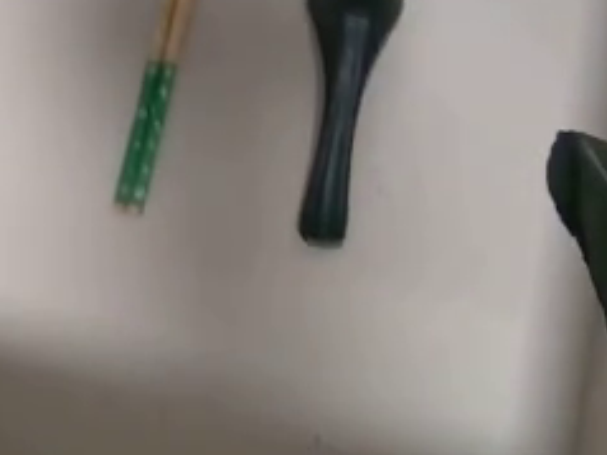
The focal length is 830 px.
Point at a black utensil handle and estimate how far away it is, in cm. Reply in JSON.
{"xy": [323, 217], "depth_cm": 39.7}
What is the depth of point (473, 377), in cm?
40.4
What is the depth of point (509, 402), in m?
0.400
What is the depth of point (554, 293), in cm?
41.1
